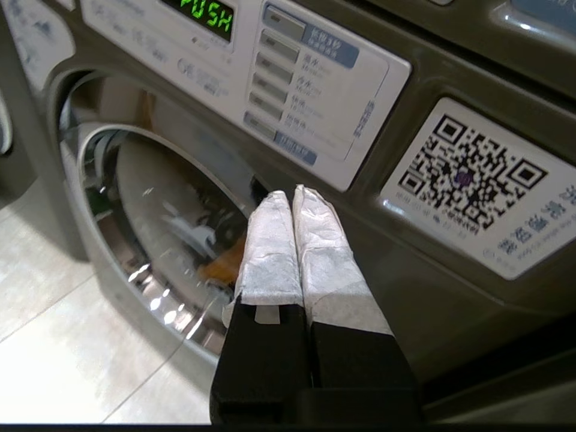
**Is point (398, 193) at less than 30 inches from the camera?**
Yes

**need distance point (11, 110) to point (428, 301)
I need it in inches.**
27.7 inches

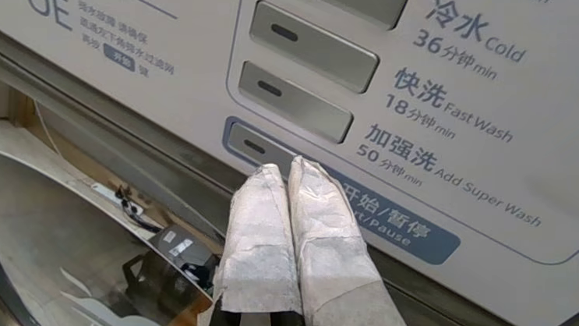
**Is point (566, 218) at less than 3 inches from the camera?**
No

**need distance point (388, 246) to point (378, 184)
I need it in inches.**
0.8 inches

